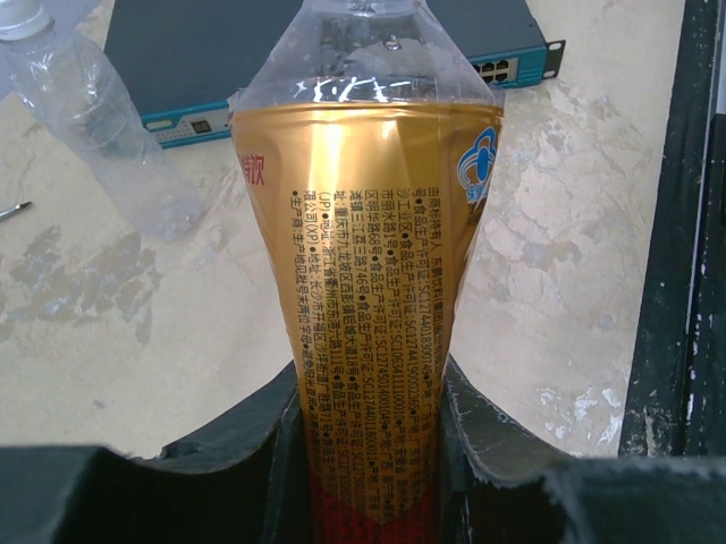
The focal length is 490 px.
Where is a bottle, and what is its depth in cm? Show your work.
Pixel: (68, 84)
Endpoints: (54, 134), (123, 83)
Apparent size = √((123 − 54)² + (134 − 83)²) = 86 px
True size ≈ 5.6 cm
Distance = focal length × true size / apparent size = 490 × 5.6 / 86 = 31.9 cm
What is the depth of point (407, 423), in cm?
8.7
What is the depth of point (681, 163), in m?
0.44
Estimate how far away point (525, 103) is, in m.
0.49
